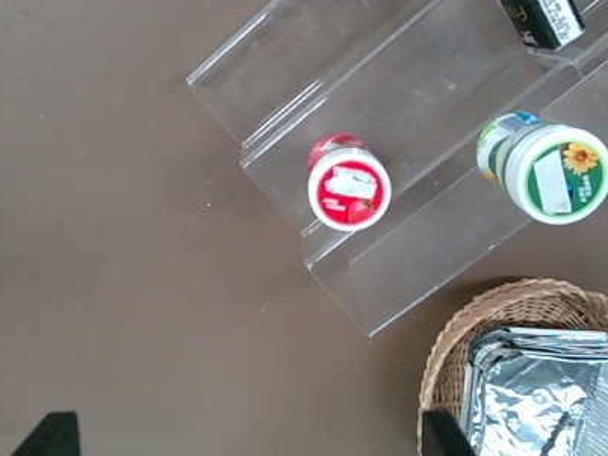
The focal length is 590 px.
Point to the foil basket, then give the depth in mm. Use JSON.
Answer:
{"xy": [465, 352], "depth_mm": 595}

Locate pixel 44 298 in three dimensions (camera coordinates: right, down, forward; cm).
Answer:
(-26.7, 7.2, 59.4)

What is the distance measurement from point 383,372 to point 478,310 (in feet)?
0.423

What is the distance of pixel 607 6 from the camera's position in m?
0.430

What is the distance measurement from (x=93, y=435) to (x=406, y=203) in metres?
0.457

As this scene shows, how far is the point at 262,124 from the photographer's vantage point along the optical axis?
0.542 metres

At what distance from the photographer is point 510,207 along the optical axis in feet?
1.381

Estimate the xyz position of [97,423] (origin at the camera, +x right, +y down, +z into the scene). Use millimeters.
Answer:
(-229, 217, 643)

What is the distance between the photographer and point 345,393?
2.091 ft

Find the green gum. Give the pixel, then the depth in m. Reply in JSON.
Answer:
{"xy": [548, 168], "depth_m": 0.324}

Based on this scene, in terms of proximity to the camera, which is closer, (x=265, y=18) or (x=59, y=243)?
(x=265, y=18)

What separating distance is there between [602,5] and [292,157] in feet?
0.857

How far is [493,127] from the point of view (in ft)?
1.285

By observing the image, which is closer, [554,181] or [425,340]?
[554,181]

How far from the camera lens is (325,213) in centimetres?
39.4

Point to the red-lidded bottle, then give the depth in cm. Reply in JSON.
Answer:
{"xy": [347, 183], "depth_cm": 38.8}

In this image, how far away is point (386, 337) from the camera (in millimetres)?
616

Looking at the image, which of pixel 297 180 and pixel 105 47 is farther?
pixel 105 47

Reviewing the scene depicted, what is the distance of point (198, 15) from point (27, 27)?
154 millimetres

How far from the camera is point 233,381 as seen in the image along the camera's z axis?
0.630 metres
